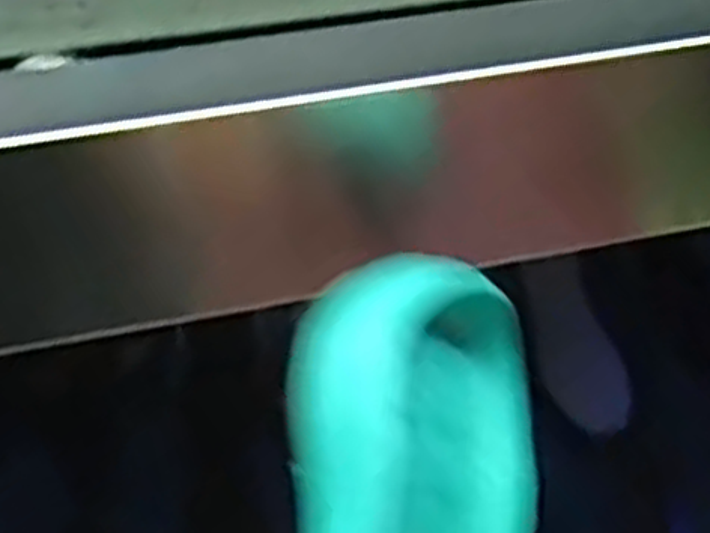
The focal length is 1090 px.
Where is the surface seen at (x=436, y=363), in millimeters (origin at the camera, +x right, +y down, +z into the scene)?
(28, 32, 361)

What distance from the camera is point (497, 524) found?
0.36 m

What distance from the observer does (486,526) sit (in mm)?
359

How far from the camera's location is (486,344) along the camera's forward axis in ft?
1.21

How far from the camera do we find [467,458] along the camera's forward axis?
360 mm

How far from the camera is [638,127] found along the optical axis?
857 millimetres

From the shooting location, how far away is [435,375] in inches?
14.14

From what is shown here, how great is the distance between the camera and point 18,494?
0.83 metres

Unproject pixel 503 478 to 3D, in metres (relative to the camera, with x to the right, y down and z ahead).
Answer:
(0.050, 0.070, 0.367)

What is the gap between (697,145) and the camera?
2.792 ft

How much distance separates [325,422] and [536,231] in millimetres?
587

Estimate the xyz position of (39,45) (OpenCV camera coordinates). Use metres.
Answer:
(-0.114, -0.082, 0.415)

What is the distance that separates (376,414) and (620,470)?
59.3cm

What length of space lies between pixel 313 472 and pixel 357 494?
1.5cm

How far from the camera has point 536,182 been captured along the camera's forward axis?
881 millimetres
